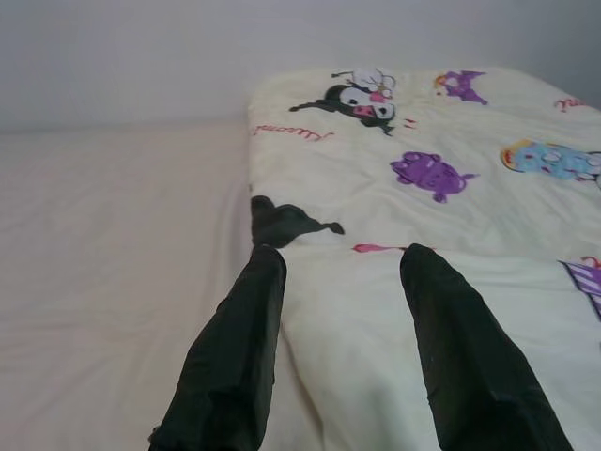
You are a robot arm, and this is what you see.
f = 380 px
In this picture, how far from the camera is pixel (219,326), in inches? Around 2.8 in.
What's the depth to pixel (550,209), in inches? Around 18.2 in.
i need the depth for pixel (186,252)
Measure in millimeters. Around 494 mm.
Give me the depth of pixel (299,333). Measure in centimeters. Around 28.3 cm.
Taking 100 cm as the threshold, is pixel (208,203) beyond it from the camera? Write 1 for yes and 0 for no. 0
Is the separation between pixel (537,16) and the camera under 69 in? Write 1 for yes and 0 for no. 1
